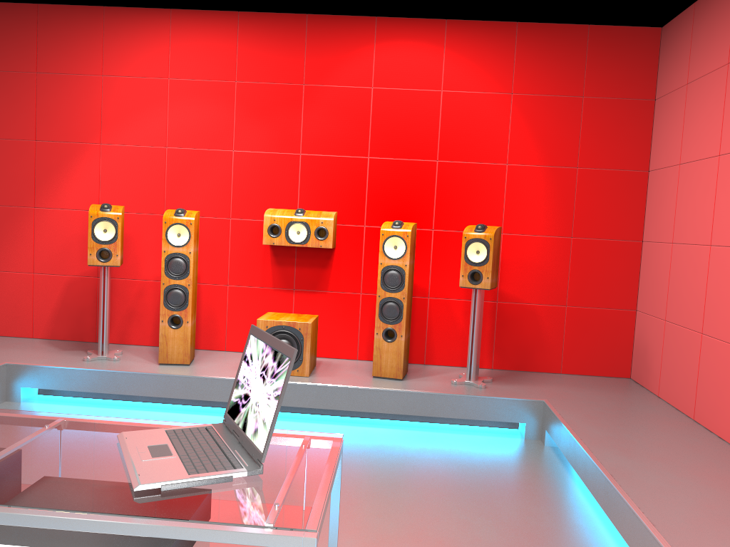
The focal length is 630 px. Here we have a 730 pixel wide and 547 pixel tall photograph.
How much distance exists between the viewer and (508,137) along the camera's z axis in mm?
4533

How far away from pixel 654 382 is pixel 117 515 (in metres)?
3.83

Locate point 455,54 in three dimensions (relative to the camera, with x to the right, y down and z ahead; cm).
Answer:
(64, -156, 451)

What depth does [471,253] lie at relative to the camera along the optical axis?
409 cm

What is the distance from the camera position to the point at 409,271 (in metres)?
4.13

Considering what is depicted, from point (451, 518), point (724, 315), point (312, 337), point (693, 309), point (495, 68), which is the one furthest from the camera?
point (495, 68)

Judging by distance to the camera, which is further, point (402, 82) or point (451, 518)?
point (402, 82)

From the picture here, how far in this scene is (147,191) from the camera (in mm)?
4711

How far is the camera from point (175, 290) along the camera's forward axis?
4.19m

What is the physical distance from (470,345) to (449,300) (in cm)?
57

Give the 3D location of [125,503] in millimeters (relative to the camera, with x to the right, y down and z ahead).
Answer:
(-468, 451, 1237)

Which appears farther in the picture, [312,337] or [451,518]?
[312,337]

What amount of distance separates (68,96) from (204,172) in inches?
45.6

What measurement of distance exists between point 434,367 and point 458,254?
2.76 feet

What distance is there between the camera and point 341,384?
3.97 metres

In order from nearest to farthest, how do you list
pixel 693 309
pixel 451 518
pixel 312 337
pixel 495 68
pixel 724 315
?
1. pixel 451 518
2. pixel 724 315
3. pixel 693 309
4. pixel 312 337
5. pixel 495 68

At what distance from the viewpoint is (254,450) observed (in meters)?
1.45

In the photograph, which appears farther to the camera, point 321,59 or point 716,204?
point 321,59

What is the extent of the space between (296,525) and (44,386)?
3.45m

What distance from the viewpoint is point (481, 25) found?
4.48m

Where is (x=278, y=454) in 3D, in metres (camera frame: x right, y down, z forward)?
(-0.21, 0.44, 1.54)

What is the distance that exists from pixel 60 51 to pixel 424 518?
13.7ft

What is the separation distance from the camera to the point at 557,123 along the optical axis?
14.8ft
